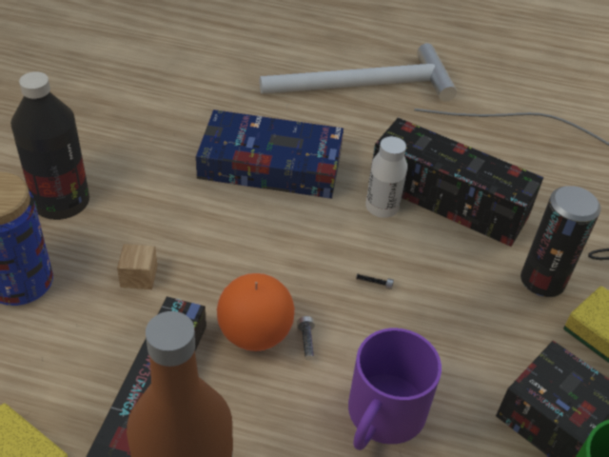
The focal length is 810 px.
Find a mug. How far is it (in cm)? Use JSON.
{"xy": [393, 374], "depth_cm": 83.8}
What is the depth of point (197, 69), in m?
1.195
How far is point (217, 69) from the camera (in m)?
1.196
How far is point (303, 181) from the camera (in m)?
1.006
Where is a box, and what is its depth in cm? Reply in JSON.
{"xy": [270, 153], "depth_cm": 101.4}
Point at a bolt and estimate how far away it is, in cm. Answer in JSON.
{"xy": [306, 328], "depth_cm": 86.2}
